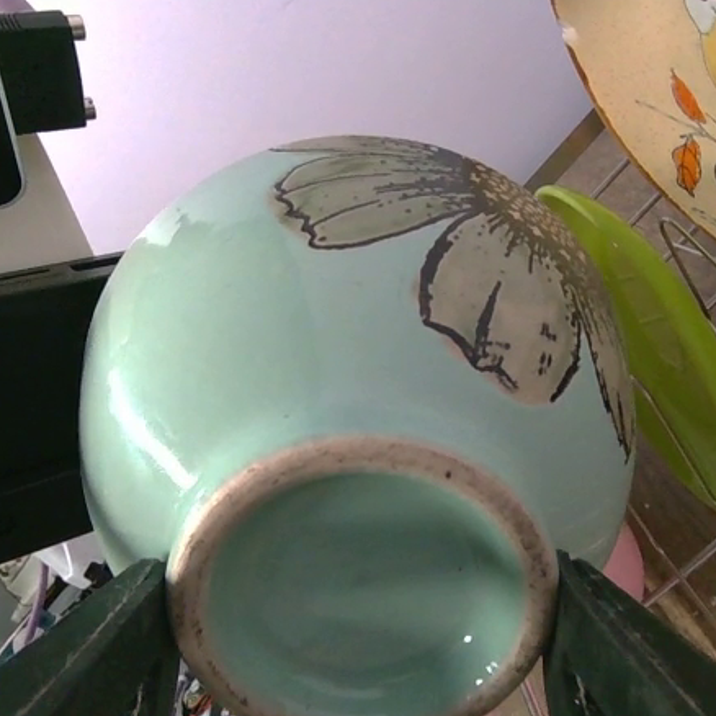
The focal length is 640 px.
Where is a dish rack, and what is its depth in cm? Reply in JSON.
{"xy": [684, 241], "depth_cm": 39.7}
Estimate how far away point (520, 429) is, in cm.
9.5
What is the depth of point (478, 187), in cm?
12.1
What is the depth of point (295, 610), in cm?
9.3
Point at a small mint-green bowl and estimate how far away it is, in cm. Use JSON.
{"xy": [360, 396], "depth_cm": 8.7}
